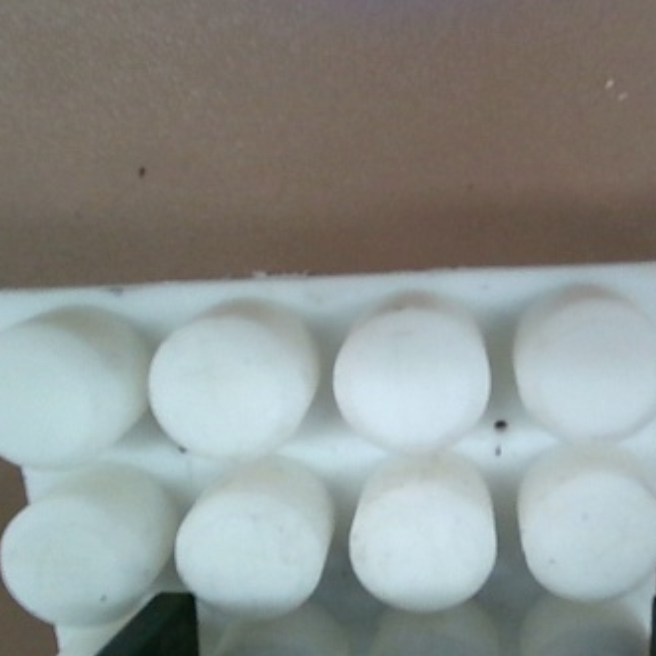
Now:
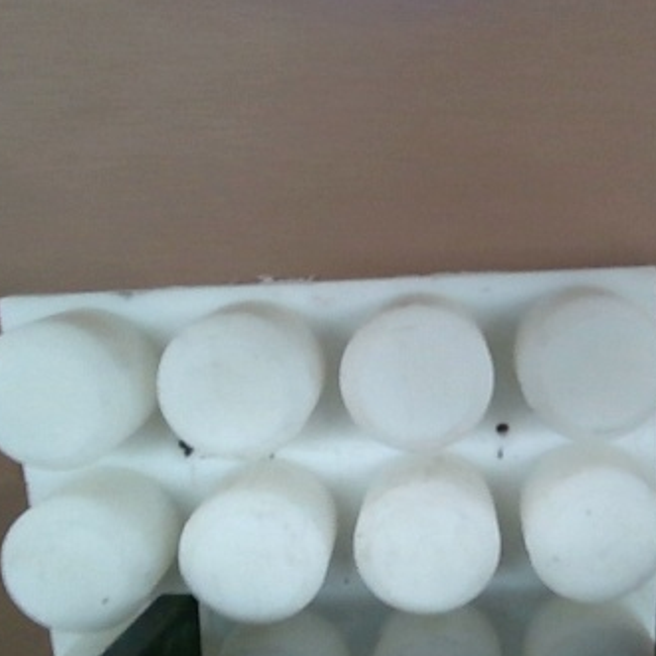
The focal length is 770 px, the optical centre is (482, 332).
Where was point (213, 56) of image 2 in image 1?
out of view
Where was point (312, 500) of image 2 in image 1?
moved
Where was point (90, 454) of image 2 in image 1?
moved
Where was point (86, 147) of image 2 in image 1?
out of view
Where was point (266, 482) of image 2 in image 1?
moved
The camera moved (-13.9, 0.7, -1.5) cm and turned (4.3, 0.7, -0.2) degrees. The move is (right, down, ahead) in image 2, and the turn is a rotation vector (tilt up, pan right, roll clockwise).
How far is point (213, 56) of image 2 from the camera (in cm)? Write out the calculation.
Same point in image 1: out of view, so can't triangulate
Estimated depth ≈ 14.9 cm
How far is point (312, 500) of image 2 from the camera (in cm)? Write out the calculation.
Same point in image 1: it moved, so can't triangulate
Estimated depth ≈ 14.3 cm
